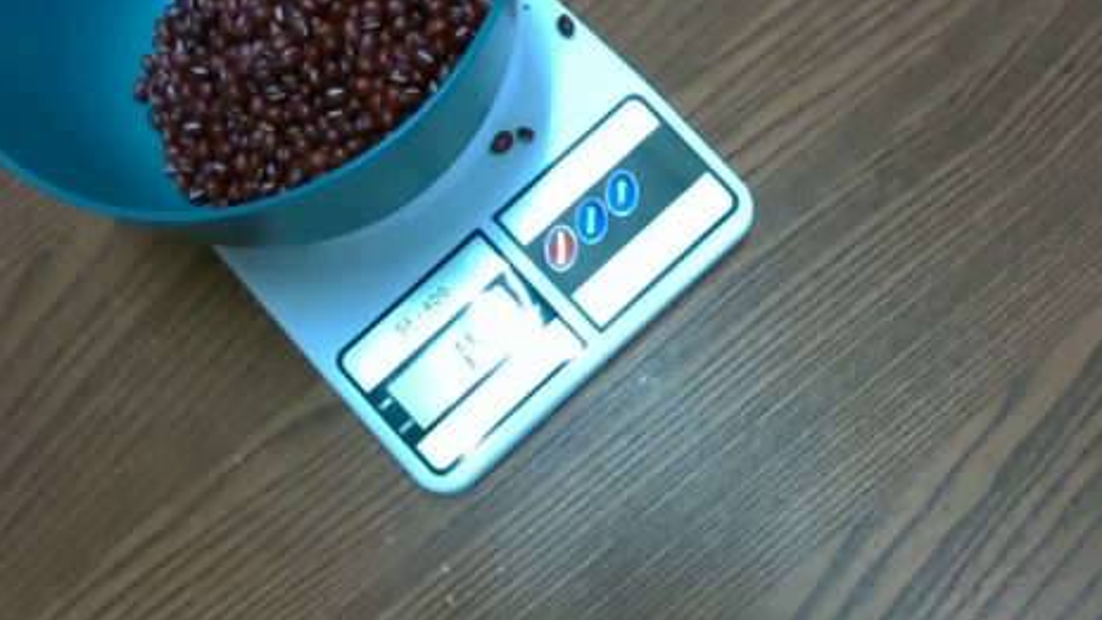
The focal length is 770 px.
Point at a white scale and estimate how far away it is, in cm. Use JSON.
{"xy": [461, 310], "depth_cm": 26.5}
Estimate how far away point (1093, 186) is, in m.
0.272
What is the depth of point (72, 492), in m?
0.287
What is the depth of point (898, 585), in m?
0.255
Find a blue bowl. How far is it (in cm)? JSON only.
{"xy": [39, 46], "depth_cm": 23.3}
